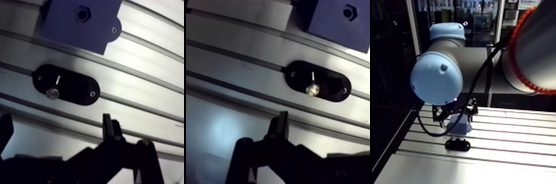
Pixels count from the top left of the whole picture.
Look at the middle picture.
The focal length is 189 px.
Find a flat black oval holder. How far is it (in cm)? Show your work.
Pixel: (332, 80)
Edges: (281, 69), (350, 92)
Size in the image = sqrt((350 - 281)^2 + (92 - 69)^2) = 73 px
Real size ≈ 11.2 cm
Distance = focal length * real size / size in the image = 189 * 11.2 / 73 = 29.0 cm
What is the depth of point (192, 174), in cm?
31.9
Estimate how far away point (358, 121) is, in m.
0.316
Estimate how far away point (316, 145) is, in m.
0.312
